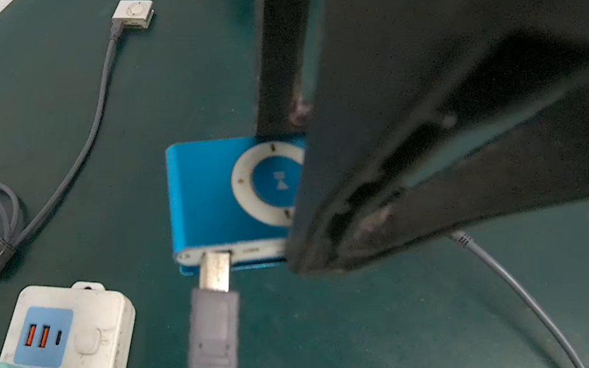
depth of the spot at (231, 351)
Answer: It's about 92 millimeters away.
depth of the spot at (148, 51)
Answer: It's about 413 millimeters away.
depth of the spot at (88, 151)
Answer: It's about 350 millimeters away.
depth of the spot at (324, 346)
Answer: It's about 281 millimeters away.
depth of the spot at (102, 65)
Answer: It's about 405 millimeters away.
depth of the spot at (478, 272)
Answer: It's about 308 millimeters away.
